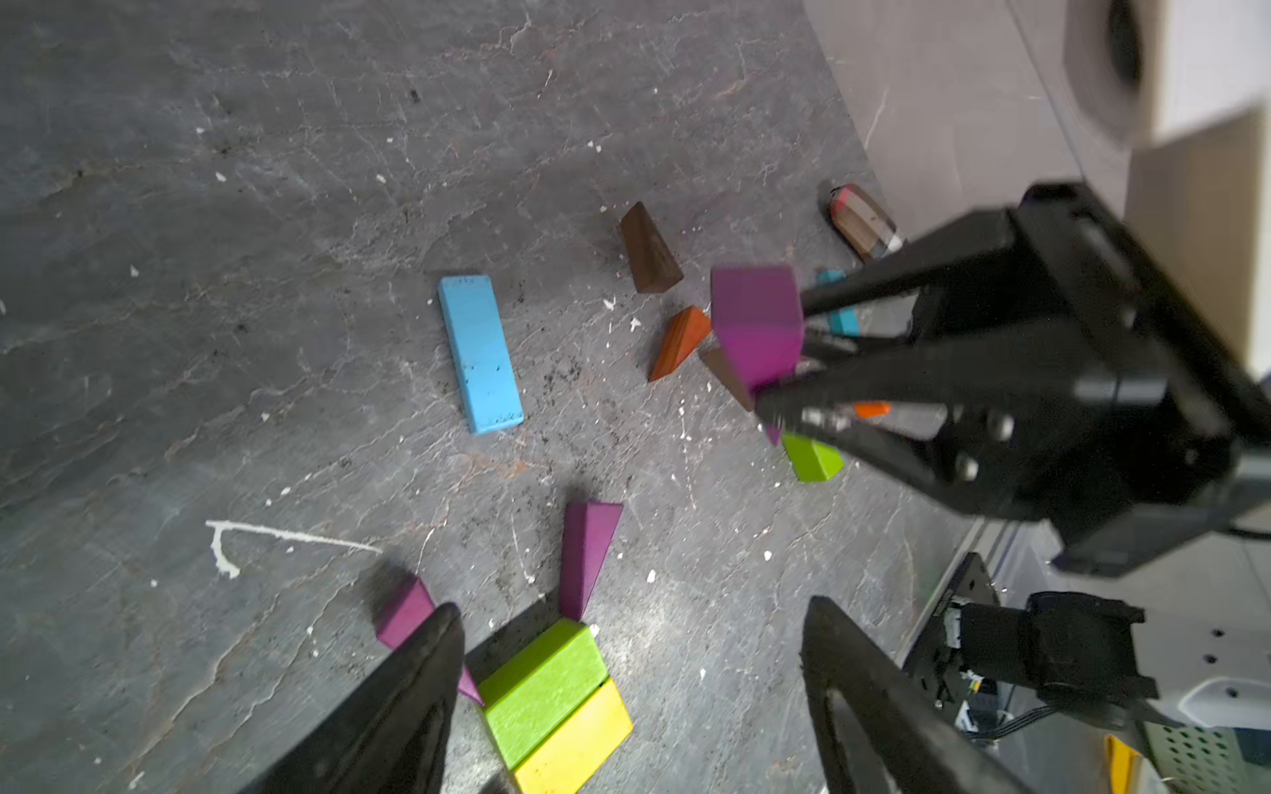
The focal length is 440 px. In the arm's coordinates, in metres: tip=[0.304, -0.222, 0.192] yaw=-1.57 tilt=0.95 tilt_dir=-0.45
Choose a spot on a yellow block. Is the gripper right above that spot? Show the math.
Yellow block: at (571, 753)
Where the gripper would land: (463, 583)
Offset right in the image ~ 0.054 m
Offset up in the image ~ -0.072 m
Image right, in the arm's axes = (cos(yaw), sin(yaw)) = (cos(-1.57), sin(-1.57)) = (0.001, -1.000)
Image up, in the arm's axes = (-sin(yaw), cos(yaw)) = (1.000, 0.001)
Move = offset right * image right + offset up * image up = 0.054 * (0.001, -1.000) + (-0.072) * (1.000, 0.001) = (-0.072, -0.054) m
Target = tip + move = (0.304, -0.222) + (-0.072, -0.054) = (0.232, -0.276) m
Length of the move = sqrt((-0.072)**2 + (-0.054)**2) = 0.090 m
Lined up (within 0.02 m)? 0.090 >= 0.02, so no
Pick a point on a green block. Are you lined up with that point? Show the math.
Green block: at (536, 690)
Where the gripper would land: (463, 583)
Offset right in the image ~ 0.034 m
Offset up in the image ~ -0.044 m
Image right, in the arm's axes = (cos(yaw), sin(yaw)) = (cos(-1.57), sin(-1.57)) = (0.001, -1.000)
Image up, in the arm's axes = (-sin(yaw), cos(yaw)) = (1.000, 0.001)
Move = offset right * image right + offset up * image up = 0.034 * (0.001, -1.000) + (-0.044) * (1.000, 0.001) = (-0.044, -0.034) m
Target = tip + move = (0.304, -0.222) + (-0.044, -0.034) = (0.260, -0.256) m
Length of the move = sqrt((-0.044)**2 + (-0.034)**2) = 0.056 m
Lined up (within 0.02 m)? 0.056 >= 0.02, so no
